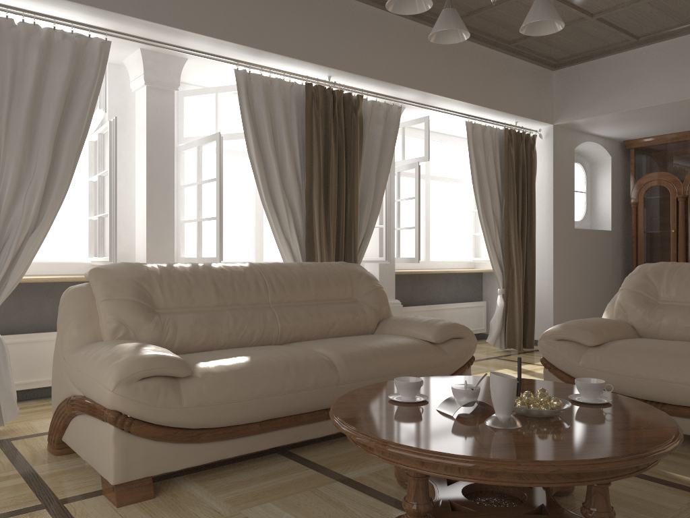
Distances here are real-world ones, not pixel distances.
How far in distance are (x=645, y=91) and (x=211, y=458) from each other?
16.5 ft

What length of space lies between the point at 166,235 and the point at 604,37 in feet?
13.7

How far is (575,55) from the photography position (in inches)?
230

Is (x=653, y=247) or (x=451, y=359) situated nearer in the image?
(x=451, y=359)

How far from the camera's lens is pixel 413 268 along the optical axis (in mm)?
6306

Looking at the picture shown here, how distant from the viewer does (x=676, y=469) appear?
2.61 m

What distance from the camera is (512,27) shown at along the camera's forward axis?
16.8ft

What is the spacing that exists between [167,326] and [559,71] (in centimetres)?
499

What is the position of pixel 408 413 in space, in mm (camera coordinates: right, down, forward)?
(216, 523, 2032)

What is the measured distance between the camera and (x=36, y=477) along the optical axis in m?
2.51

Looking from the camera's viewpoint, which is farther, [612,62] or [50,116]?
[612,62]

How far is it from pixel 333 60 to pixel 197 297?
2197 millimetres

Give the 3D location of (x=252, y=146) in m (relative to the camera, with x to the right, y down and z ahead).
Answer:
(-0.64, -0.78, 4.11)

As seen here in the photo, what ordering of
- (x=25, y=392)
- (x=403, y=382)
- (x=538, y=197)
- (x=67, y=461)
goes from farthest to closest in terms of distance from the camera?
(x=538, y=197) → (x=25, y=392) → (x=67, y=461) → (x=403, y=382)

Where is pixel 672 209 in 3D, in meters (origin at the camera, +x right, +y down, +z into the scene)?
(3.63, -0.55, 6.63)

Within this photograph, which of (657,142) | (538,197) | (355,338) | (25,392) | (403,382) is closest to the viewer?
(403,382)

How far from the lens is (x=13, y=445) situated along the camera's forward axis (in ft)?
9.64

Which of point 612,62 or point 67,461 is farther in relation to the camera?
point 612,62

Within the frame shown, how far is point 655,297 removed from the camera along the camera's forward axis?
352 cm

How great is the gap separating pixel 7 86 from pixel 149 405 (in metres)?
2.03

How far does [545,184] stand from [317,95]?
9.79ft

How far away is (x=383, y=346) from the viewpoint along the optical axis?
3111 mm

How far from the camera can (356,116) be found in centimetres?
461
